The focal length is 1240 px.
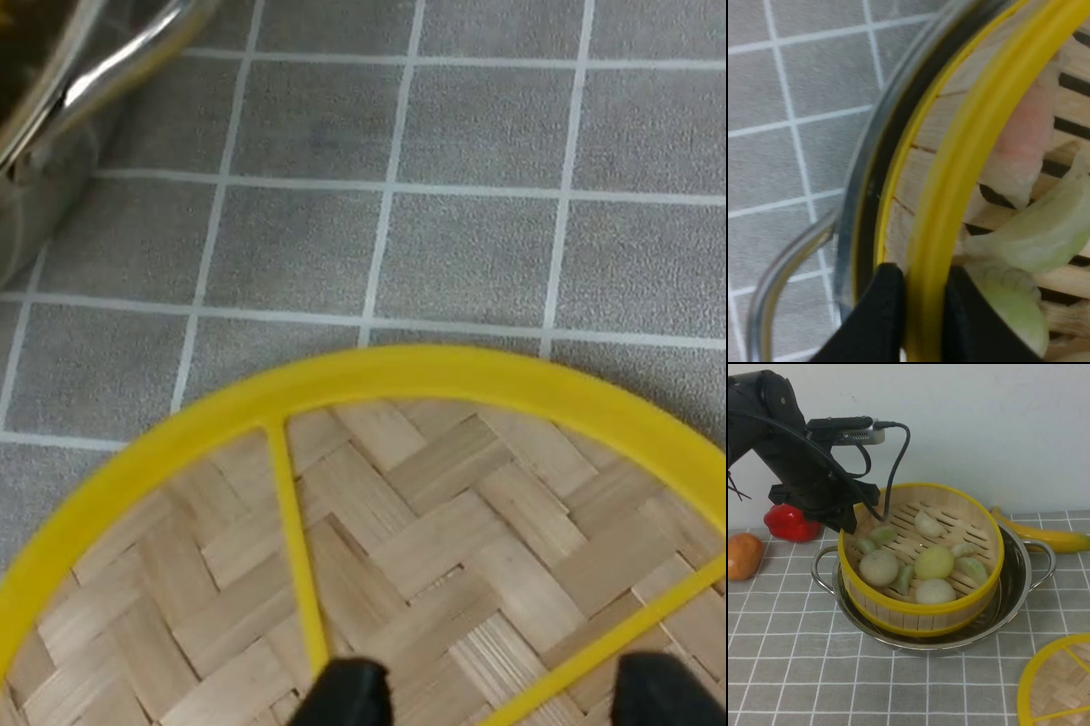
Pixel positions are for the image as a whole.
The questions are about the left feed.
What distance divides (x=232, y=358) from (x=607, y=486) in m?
0.111

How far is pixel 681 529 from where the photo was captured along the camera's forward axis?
27.5 cm

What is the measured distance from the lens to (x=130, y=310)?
1.154ft

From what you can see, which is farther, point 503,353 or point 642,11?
point 642,11

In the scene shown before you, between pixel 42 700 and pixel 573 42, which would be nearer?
pixel 42 700

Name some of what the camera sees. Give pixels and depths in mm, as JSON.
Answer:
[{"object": "lid", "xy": [428, 568], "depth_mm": 280}]

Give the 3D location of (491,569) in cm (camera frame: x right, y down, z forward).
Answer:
(2.9, 4.7, 27.6)

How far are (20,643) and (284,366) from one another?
3.67 inches

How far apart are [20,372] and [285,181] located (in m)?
0.090

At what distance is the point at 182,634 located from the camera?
0.949 feet

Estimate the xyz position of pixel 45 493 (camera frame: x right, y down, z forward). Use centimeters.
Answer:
(-8.4, 3.5, 33.8)

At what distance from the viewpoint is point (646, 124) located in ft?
1.095

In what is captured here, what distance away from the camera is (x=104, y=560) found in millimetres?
308

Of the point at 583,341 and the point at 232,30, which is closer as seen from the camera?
the point at 583,341

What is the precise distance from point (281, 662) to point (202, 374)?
3.64 inches

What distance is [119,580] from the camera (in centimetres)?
30.3

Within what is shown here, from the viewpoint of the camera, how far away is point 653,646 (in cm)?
26.2

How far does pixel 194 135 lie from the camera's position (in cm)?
36.7
